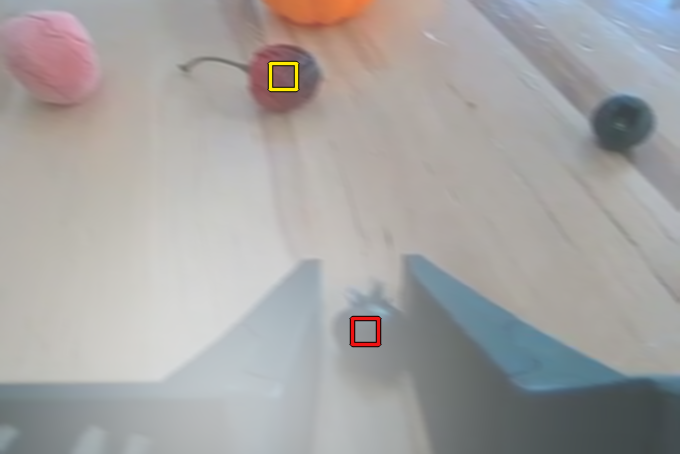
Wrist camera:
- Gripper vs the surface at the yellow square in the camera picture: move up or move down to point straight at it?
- up
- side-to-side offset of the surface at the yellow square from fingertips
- 2.0cm left
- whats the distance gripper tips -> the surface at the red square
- around 1.4cm
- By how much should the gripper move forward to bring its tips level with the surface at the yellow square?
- around 6.3cm
